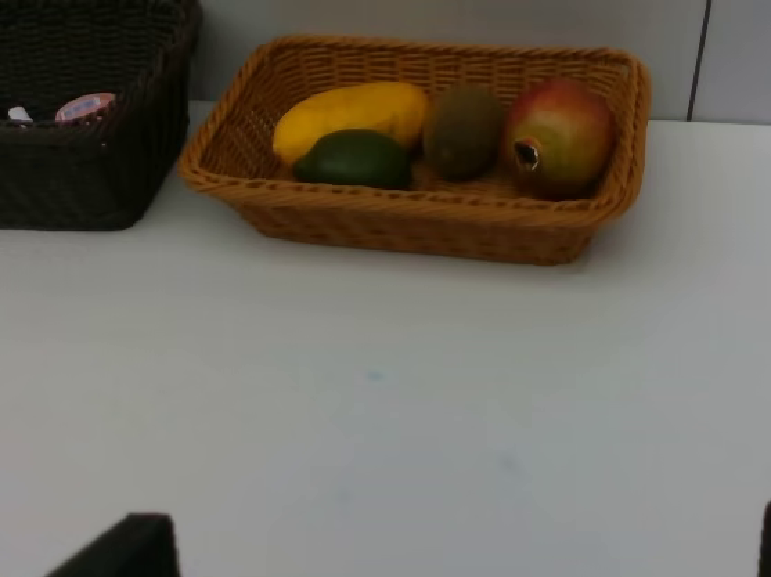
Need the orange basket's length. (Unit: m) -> approximately 0.30 m
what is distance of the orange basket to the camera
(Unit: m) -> approximately 0.54 m
